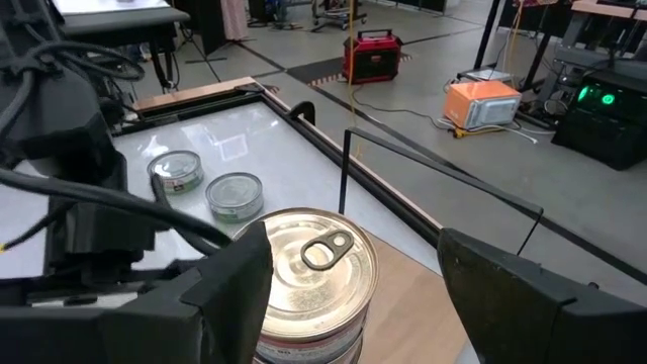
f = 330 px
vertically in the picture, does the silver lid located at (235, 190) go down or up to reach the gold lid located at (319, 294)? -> down
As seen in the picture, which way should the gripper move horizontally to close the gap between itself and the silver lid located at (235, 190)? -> left
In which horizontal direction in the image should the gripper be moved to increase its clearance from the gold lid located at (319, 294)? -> right
